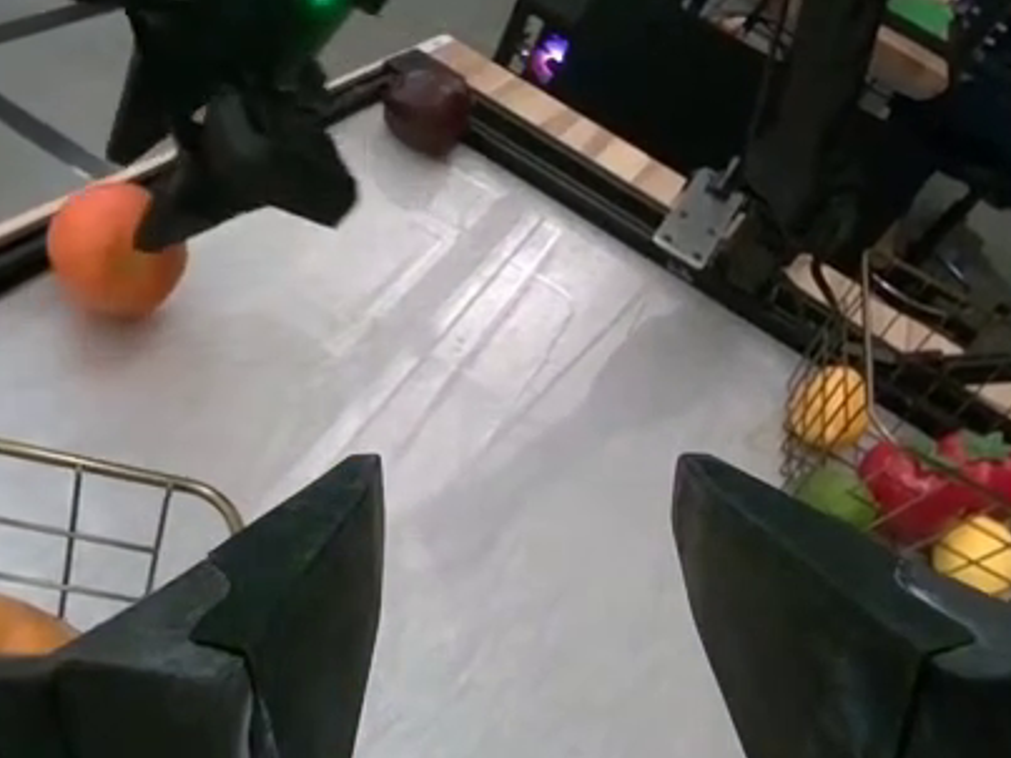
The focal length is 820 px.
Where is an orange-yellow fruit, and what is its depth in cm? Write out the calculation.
Pixel: (114, 279)
Opposite edges: (76, 196), (152, 311)
Apparent size = √((152 − 76)² + (311 − 196)²) = 138 px
Physical size ≈ 7.0 cm
Depth = focal length × physical size ÷ apparent size = 820 × 7.0 ÷ 138 = 41.6 cm
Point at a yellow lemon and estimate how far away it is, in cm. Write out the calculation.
Pixel: (829, 407)
Opposite edges: (802, 439), (862, 379)
Apparent size = √((862 − 802)² + (439 − 379)²) = 85 px
Physical size ≈ 6.0 cm
Depth = focal length × physical size ÷ apparent size = 820 × 6.0 ÷ 85 = 57.9 cm
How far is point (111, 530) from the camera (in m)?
0.376
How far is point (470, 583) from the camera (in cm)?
42.5
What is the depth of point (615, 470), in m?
0.520
